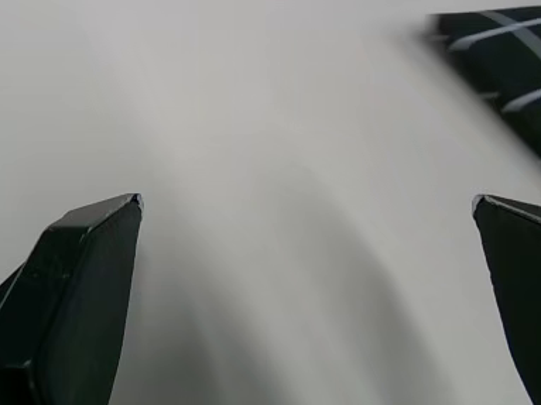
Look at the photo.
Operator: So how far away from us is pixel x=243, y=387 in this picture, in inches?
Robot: 5.2 in, roughly.
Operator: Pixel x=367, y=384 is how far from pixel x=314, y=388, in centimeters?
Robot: roughly 1.4 cm
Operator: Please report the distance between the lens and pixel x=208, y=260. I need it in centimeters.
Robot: Looks like 15.0 cm.
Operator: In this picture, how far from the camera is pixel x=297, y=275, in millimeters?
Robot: Looks like 154 mm.
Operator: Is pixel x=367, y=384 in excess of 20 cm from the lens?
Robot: no
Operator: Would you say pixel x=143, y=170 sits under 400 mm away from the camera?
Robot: yes
